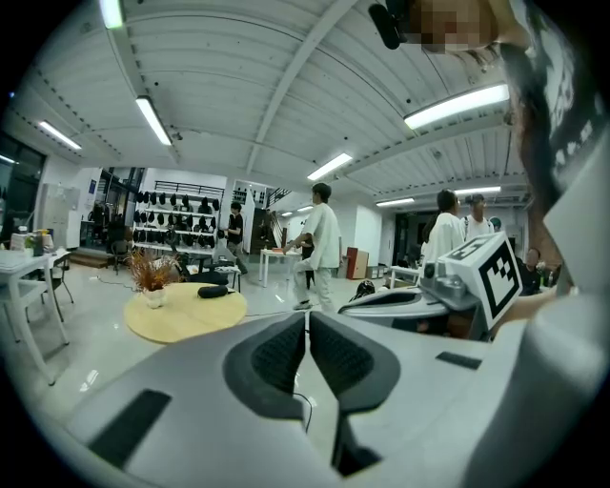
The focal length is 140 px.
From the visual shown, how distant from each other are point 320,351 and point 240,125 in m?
2.903

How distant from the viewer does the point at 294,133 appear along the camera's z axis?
2.093m

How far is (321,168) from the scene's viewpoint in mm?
2525

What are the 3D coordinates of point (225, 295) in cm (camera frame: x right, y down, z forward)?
(-44.4, 30.0, 70.8)

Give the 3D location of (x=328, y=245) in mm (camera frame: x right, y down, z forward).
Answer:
(245, 37, 1527)

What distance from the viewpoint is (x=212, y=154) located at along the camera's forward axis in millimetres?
2699

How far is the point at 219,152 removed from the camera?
2626mm

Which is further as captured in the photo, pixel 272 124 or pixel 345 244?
pixel 345 244

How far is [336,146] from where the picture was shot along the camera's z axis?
233.3cm

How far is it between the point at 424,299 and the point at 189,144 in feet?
12.865

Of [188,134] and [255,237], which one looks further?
[255,237]

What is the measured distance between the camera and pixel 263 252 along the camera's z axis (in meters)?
3.055

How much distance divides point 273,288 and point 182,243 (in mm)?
2251

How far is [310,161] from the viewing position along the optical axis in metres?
2.961

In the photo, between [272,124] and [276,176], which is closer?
[272,124]

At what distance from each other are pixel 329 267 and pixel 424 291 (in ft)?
4.605

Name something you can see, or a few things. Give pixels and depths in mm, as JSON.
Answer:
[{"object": "case", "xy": [214, 292], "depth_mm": 665}]

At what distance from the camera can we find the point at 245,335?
61 mm
